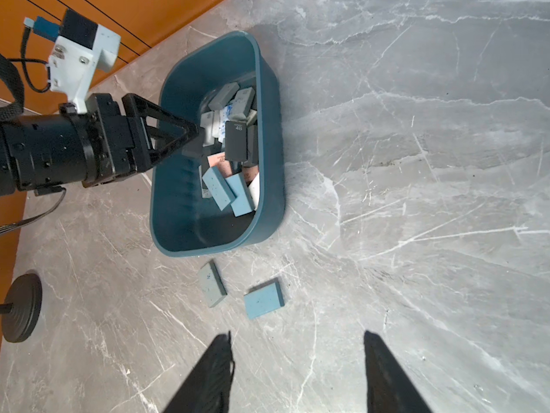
Tapping the dark teal plastic storage box at (191, 230) on its left edge sends it which way, toward the centre or away from the centre of the image? Answer: toward the centre
If someone accidentally deleted half the image and the part of the dark teal plastic storage box at (191, 230) vanished, which half went, right or left? Answer: left
To close the horizontal gap between the grey eraser at (212, 286) and the gripper by moving only the grey eraser at (212, 286), should it be shifted left or right? Answer: right
